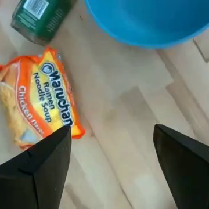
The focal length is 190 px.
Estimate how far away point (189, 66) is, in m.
0.242
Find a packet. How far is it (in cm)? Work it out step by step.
Location: (36, 101)
Endpoints: (4, 110), (71, 89)
Size in the image = sqrt((71 - 4)^2 + (110 - 89)^2) = 70 px
True size ≈ 9.8 cm
Distance from the camera = focal length * true size / size in the image = 190 * 9.8 / 70 = 26.6 cm
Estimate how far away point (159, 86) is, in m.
0.253
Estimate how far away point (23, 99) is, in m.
0.255
